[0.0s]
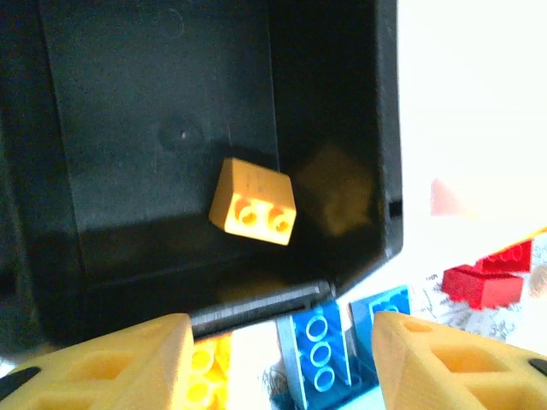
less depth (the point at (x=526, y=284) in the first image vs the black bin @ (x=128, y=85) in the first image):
the black bin @ (x=128, y=85) in the first image
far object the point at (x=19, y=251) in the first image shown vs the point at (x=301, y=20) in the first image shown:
the point at (x=301, y=20) in the first image shown
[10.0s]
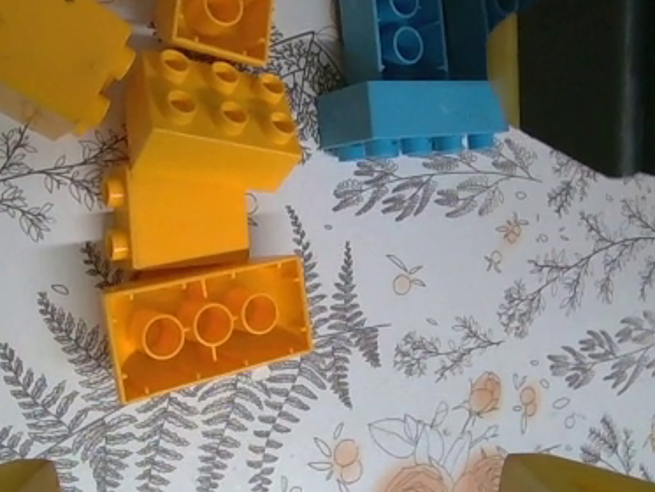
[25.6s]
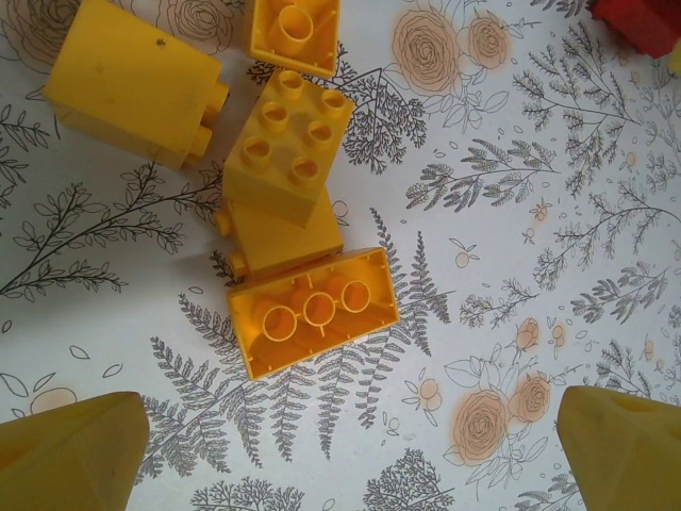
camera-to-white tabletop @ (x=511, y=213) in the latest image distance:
0.23 m
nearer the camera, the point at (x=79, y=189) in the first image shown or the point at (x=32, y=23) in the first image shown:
the point at (x=32, y=23) in the first image shown
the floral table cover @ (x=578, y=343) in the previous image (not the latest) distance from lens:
0.33 m
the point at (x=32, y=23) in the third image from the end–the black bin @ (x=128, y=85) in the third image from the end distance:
0.04 m
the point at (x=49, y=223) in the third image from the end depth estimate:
0.10 m
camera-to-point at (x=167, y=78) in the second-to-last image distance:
0.19 m
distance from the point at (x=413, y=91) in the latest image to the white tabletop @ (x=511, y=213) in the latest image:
0.09 m
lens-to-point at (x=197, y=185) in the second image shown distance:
0.20 m
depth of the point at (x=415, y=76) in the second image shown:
0.25 m
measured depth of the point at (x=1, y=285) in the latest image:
0.13 m
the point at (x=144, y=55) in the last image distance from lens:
0.12 m
